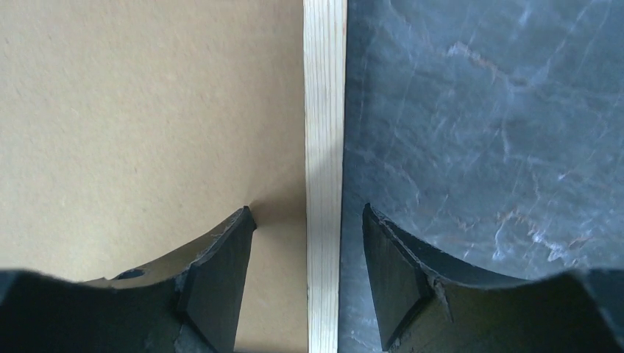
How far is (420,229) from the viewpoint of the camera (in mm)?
158

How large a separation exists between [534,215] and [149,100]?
0.610ft

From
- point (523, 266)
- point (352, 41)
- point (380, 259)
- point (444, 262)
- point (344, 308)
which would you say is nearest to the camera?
point (444, 262)

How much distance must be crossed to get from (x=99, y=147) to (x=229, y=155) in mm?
65

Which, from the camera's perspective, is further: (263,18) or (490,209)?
(490,209)

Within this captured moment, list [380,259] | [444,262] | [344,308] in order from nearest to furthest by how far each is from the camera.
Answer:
[444,262] < [380,259] < [344,308]

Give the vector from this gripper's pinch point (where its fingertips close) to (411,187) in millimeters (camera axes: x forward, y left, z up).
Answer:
(1, -50, 12)

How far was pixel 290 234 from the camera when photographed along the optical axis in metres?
0.159

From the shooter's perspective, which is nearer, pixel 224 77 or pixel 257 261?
pixel 224 77

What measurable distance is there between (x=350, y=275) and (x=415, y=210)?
5.1cm

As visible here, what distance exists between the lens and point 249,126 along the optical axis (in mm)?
142

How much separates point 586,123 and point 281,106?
12.8cm

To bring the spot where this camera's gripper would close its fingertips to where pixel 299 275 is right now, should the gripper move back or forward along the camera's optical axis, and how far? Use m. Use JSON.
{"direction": "forward", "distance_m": 0.019}

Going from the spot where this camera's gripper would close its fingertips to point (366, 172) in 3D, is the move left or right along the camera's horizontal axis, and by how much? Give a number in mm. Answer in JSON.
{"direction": "right", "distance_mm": 28}

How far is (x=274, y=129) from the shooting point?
0.465ft

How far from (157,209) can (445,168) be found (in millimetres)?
140

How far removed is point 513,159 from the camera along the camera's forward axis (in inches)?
5.54

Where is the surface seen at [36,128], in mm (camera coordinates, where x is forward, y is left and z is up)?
(153, 133, 24)

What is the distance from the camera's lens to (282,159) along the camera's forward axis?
14.6 centimetres

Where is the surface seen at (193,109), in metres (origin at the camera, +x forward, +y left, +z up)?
(0.141, 0.052, 0.031)

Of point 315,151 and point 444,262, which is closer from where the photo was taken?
point 444,262

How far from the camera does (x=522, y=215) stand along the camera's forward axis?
0.150 meters

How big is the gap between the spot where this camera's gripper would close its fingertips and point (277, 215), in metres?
0.016

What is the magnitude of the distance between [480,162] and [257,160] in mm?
101

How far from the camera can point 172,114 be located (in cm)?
14.3

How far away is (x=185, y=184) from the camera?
0.497ft

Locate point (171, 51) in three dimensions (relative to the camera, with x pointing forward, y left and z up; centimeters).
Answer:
(13.4, 5.9, 5.4)
